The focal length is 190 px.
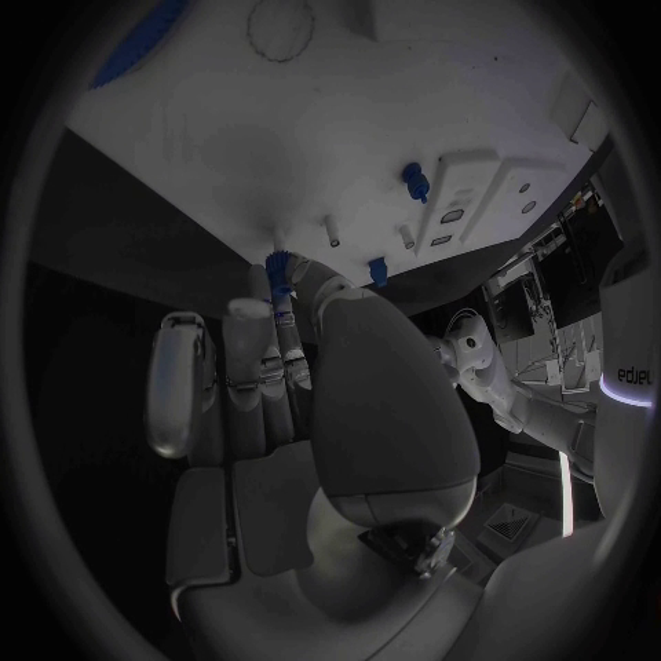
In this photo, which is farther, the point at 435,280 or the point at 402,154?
the point at 435,280

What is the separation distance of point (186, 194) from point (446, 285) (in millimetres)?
472

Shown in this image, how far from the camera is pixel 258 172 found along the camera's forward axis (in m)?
0.08

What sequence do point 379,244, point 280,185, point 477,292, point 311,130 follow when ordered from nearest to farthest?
point 311,130, point 280,185, point 379,244, point 477,292

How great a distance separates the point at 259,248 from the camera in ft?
0.45

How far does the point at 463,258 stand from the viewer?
248mm

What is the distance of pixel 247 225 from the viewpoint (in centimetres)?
11.2

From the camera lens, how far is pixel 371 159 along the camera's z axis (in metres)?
0.09

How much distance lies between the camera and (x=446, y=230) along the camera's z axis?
0.507ft

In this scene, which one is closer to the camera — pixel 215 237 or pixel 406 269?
pixel 215 237

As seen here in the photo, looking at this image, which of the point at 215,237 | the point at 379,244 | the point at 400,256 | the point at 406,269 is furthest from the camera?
the point at 406,269

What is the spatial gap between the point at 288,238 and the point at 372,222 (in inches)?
2.79

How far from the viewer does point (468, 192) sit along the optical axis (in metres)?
0.11

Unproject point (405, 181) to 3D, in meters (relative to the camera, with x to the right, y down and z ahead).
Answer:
(0.053, -0.080, 0.102)

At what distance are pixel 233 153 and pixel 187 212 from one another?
0.04 metres

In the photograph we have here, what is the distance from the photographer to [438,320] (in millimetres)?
1247

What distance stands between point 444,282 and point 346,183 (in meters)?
0.35

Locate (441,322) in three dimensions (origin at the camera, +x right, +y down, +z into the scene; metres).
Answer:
(0.872, -0.040, 1.239)

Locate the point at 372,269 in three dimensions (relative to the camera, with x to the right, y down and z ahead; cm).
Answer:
(5.2, -5.4, 19.9)

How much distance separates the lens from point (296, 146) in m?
0.07

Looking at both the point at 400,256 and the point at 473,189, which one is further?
the point at 400,256

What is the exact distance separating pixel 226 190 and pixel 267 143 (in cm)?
3.3

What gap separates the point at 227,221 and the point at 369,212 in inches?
4.09
